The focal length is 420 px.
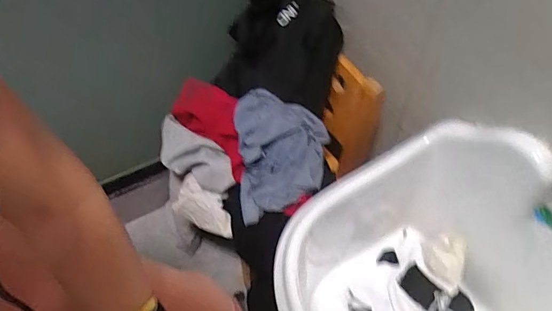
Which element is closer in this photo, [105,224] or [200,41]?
[105,224]

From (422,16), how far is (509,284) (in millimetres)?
430

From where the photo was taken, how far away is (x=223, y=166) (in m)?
0.77

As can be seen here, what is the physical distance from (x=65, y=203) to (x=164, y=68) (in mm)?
615

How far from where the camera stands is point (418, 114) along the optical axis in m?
0.74

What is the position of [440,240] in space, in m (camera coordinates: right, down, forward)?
(0.266, 0.138, 0.679)

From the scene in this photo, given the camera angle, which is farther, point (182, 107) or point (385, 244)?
point (182, 107)

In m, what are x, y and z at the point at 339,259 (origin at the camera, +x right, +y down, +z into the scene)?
(0.114, 0.189, 0.759)

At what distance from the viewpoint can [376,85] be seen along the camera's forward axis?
690mm

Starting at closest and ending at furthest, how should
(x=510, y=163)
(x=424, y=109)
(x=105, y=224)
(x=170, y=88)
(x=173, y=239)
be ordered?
(x=105, y=224)
(x=510, y=163)
(x=424, y=109)
(x=170, y=88)
(x=173, y=239)

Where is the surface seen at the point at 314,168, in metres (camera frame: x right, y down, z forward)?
(0.070, 0.024, 0.759)

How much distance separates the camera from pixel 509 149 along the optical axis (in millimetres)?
537

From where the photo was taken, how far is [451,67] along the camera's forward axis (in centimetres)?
64.7

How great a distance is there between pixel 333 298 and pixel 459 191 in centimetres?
27.5

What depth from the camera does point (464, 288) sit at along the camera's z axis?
0.68m

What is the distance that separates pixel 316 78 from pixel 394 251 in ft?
1.12

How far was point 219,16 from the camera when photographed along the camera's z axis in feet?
2.68

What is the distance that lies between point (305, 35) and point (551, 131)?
40.5cm

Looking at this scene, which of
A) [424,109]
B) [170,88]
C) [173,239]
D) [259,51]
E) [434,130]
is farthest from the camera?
[173,239]

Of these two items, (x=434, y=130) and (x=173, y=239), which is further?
(x=173, y=239)

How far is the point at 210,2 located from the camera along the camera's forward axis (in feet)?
2.63

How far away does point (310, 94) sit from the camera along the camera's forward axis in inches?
32.07

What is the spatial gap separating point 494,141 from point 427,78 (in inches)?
7.06
